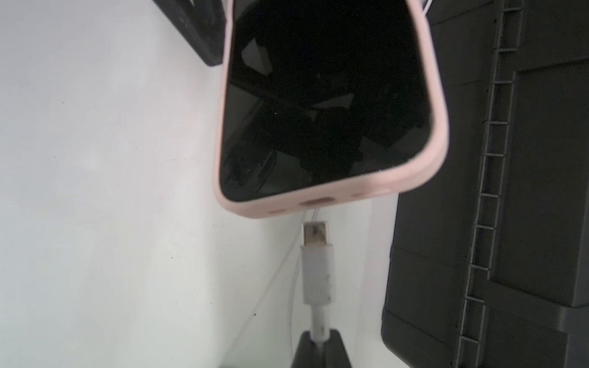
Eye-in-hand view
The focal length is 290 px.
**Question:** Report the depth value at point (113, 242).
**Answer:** Its depth is about 19.1 cm.

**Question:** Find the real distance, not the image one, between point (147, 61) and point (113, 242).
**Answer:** 11.1 cm

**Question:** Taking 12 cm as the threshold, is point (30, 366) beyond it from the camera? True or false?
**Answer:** True

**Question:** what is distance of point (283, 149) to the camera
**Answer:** It's roughly 9.8 cm from the lens.

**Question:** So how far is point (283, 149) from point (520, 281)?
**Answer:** The distance is about 23.5 cm.

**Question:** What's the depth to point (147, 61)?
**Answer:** Point (147, 61) sits about 19.3 cm away.

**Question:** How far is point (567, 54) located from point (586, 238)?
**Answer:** It comes to 12.8 cm.

